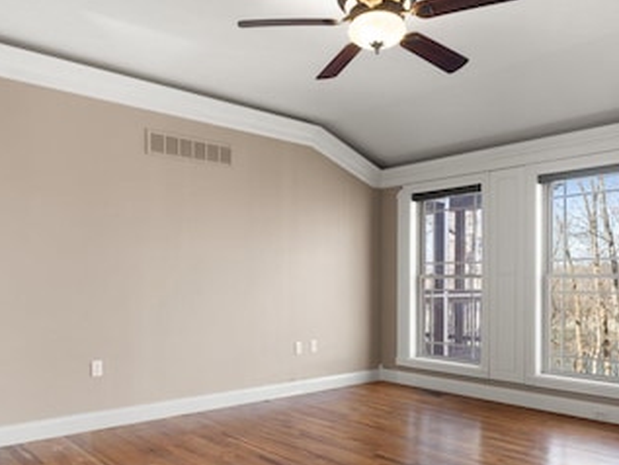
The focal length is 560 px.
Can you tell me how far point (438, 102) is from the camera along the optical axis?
17.4ft

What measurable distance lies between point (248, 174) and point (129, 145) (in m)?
1.18

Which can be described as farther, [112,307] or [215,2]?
[112,307]

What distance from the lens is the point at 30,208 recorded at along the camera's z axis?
4.30 m

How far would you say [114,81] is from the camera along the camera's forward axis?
4.74 m

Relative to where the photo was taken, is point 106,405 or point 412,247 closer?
point 106,405

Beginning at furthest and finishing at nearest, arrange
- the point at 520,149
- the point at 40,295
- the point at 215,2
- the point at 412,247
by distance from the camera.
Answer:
the point at 412,247, the point at 520,149, the point at 40,295, the point at 215,2

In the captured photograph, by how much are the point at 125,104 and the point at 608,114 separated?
4.06 metres

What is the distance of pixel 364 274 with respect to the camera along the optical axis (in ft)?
21.9

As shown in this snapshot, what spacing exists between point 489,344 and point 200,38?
154 inches

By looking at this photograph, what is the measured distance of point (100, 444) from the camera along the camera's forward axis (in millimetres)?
4031

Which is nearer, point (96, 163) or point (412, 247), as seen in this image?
point (96, 163)

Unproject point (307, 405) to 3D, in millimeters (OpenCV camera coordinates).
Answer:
(-10, 1678, 5268)

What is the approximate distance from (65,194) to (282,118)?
7.38 ft

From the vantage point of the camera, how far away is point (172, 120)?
5.11m

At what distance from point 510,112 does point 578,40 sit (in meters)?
1.26

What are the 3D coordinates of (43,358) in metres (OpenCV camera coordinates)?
(-1.99, 0.97, 4.26)

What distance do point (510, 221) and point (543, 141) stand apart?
31.9 inches

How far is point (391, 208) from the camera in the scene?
22.4 feet

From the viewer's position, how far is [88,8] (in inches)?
147

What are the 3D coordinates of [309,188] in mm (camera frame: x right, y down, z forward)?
(16, -445, 6123)

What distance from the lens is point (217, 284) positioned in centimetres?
528

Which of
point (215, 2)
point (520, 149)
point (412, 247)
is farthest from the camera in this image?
point (412, 247)
